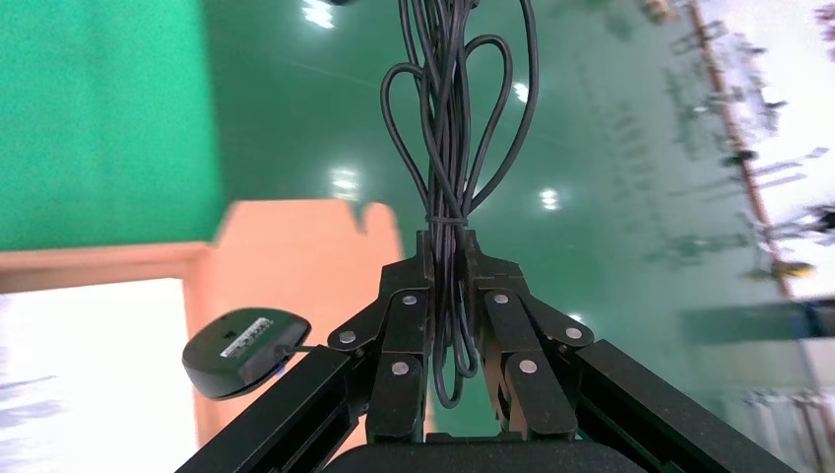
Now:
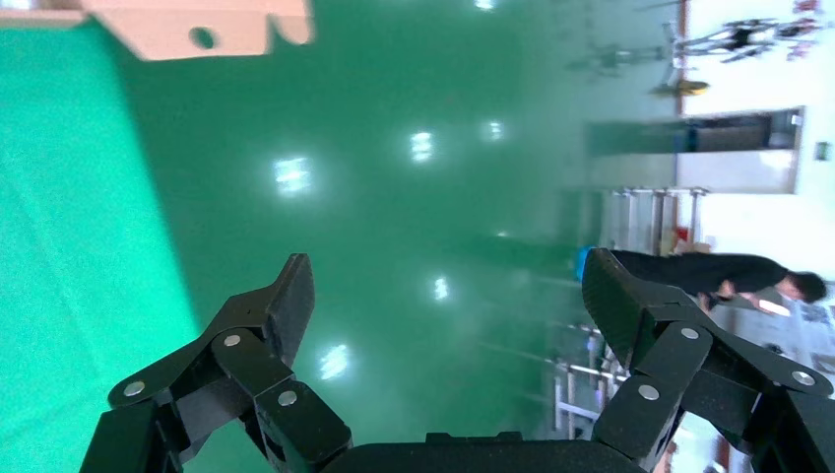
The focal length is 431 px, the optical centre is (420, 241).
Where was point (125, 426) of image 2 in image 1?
on the gripper
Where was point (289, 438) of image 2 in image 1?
on the gripper
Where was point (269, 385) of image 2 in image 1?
on the gripper
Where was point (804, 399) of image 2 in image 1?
on the gripper
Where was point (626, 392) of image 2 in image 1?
on the gripper
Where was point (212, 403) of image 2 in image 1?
on the gripper
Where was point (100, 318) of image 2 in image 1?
out of view
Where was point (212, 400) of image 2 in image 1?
on the gripper
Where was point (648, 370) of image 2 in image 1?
on the gripper
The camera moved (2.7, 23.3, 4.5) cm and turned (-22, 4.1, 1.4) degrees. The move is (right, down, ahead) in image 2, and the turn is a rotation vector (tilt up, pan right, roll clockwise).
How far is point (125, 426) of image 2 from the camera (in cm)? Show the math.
Match in image 1: it moves with the camera, so can't triangulate
Depth by eye ~ 7.9 cm
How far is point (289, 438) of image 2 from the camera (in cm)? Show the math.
Match in image 1: it moves with the camera, so can't triangulate
Depth by eye ~ 7.4 cm
